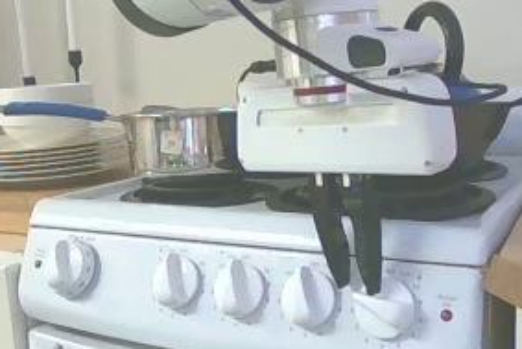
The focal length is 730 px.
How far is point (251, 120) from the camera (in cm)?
63.8
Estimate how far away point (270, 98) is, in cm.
61.9
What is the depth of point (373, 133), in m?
0.553
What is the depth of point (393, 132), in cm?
54.1
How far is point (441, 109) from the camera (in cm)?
53.3
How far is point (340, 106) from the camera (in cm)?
57.4
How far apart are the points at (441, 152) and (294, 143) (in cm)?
13.1
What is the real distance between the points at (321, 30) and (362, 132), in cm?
8.3
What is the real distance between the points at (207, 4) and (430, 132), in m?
0.182
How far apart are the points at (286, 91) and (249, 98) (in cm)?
4.3
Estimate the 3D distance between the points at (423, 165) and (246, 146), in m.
0.177
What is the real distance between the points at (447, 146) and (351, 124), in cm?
7.6
